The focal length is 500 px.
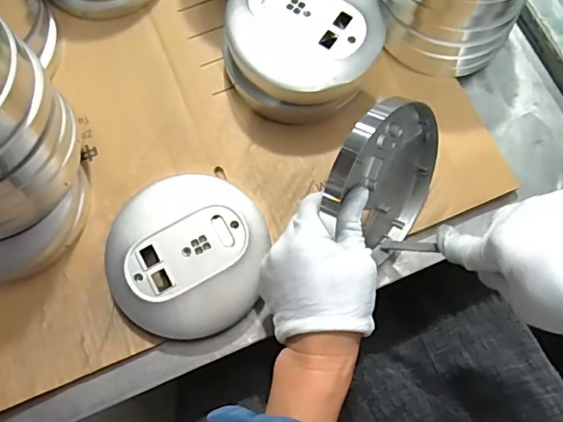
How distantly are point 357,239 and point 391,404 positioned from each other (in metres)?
0.190

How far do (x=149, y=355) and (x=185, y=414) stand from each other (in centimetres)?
10.6

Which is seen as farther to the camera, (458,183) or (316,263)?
(458,183)

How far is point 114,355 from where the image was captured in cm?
40.2

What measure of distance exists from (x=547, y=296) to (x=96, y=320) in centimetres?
32.8

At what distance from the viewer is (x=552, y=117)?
45.5 cm

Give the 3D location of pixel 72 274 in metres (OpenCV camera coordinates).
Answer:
(-0.173, 0.052, 0.413)

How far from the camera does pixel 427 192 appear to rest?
41.9 cm

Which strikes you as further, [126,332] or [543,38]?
[543,38]

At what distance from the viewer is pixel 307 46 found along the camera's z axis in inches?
15.72

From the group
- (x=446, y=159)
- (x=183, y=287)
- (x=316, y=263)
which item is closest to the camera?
(x=316, y=263)

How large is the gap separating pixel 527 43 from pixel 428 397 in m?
0.344

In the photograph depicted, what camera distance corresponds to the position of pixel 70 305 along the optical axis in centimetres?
40.9

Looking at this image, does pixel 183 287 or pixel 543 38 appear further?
pixel 543 38

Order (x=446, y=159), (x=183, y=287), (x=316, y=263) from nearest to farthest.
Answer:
1. (x=316, y=263)
2. (x=183, y=287)
3. (x=446, y=159)

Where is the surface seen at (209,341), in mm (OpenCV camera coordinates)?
(-59, 106, 407)

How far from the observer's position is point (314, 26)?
40.3 cm

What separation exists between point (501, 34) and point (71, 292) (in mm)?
437

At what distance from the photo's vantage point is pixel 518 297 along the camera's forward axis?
0.286 meters

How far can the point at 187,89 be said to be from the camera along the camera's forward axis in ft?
1.501

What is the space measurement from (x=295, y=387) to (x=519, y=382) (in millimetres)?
236

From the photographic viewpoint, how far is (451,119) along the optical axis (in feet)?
1.446

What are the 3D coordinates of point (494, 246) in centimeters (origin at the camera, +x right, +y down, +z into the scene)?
(12.2, 2.0, 28.4)
